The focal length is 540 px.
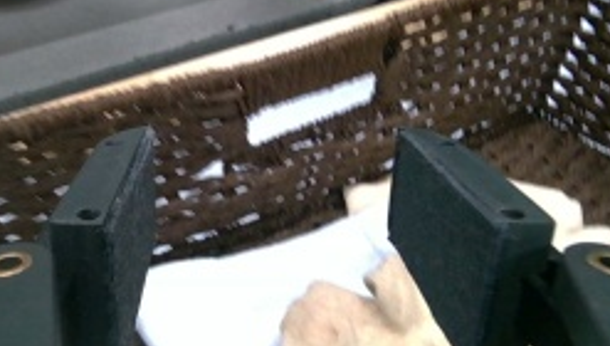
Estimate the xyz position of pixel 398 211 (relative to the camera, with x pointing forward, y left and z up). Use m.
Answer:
(0.105, -0.017, -0.007)

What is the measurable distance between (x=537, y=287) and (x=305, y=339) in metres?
0.160

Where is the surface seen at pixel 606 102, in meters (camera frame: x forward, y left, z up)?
(0.354, -0.179, 0.044)

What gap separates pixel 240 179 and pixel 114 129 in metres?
0.076

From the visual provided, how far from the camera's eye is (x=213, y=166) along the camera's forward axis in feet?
0.848

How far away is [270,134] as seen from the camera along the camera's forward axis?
267 millimetres

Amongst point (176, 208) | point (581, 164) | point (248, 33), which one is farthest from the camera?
point (248, 33)

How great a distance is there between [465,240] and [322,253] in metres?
0.212

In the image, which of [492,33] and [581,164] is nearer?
[492,33]

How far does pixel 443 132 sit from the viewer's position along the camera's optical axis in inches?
13.58

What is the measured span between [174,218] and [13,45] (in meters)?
1.511

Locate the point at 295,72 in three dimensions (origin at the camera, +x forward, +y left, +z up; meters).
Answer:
(0.250, 0.005, 0.047)

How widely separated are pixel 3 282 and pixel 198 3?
5.789ft

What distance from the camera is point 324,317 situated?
235mm

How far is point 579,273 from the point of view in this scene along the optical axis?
71 mm

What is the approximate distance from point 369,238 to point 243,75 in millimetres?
117

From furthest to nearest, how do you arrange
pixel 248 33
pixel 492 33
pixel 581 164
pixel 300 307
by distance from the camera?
1. pixel 248 33
2. pixel 581 164
3. pixel 492 33
4. pixel 300 307

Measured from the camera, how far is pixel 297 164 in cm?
28.9

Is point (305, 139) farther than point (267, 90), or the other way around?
point (305, 139)

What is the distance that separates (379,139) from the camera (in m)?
0.312

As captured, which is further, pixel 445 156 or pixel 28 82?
pixel 28 82

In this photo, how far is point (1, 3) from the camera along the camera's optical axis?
1.634 m

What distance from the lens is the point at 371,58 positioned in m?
0.273
